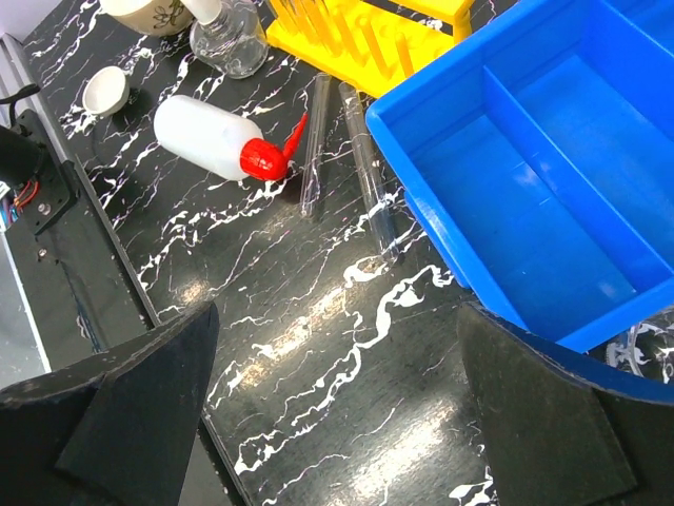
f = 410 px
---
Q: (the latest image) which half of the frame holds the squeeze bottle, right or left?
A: left
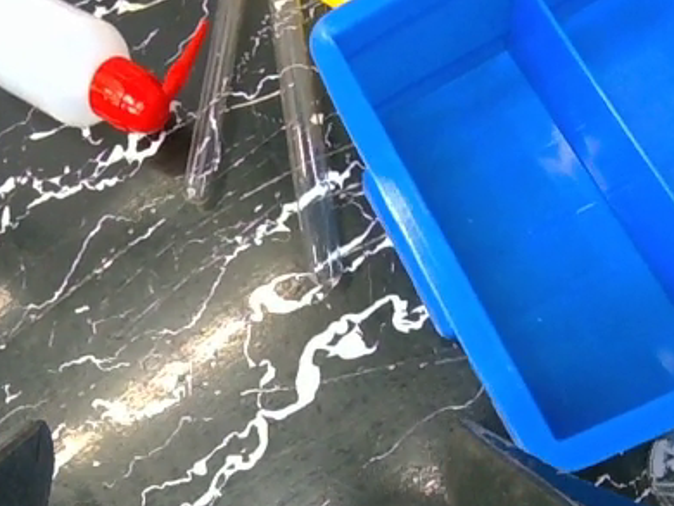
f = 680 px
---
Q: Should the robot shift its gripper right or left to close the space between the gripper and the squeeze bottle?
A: left
